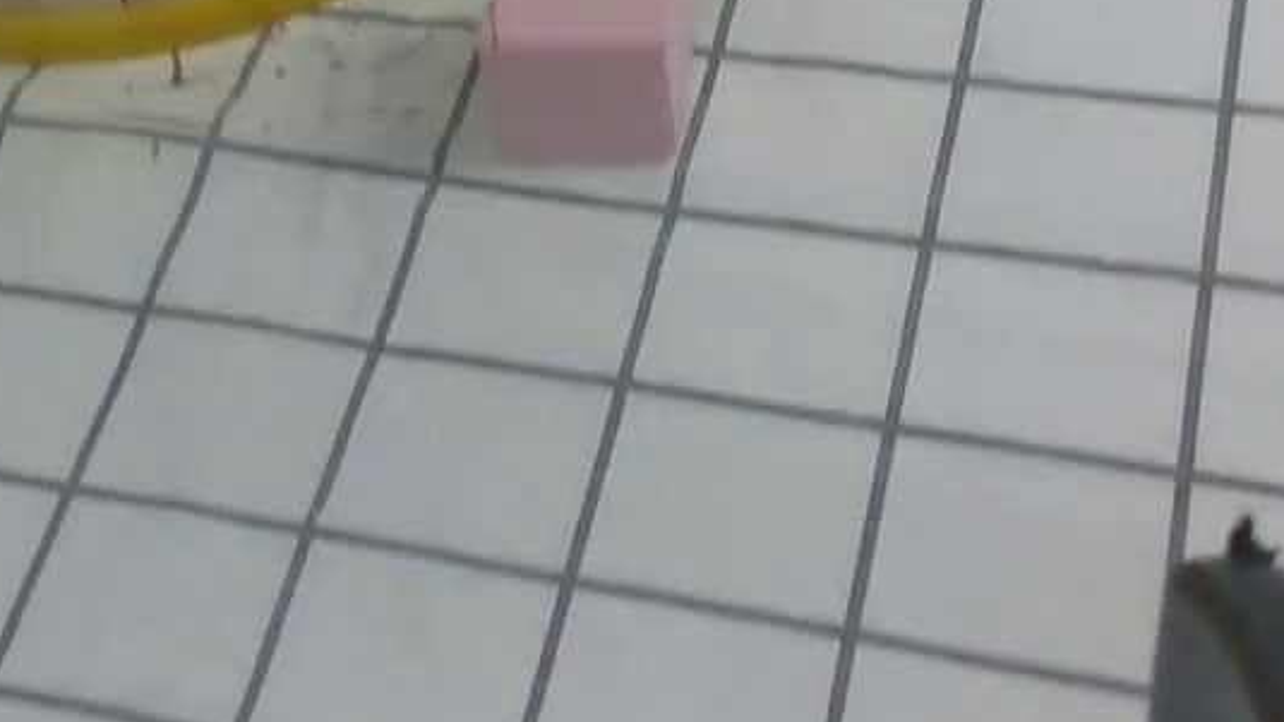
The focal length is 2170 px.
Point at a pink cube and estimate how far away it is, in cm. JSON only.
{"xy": [584, 44], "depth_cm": 40.2}
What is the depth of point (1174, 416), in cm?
37.4
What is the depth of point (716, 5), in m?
0.45
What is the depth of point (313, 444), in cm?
40.5
